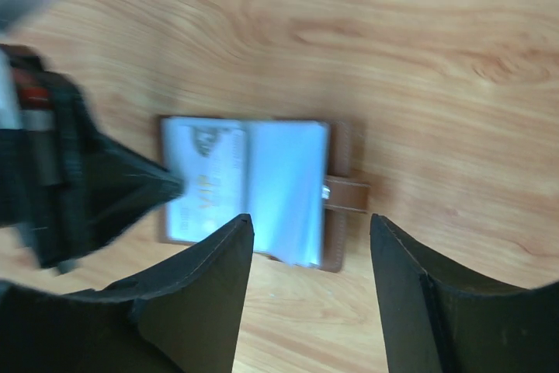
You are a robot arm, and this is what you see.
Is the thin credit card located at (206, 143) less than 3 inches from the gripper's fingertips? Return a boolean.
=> false
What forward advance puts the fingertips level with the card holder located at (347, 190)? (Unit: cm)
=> 5.7 centimetres
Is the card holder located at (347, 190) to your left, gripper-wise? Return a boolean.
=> false
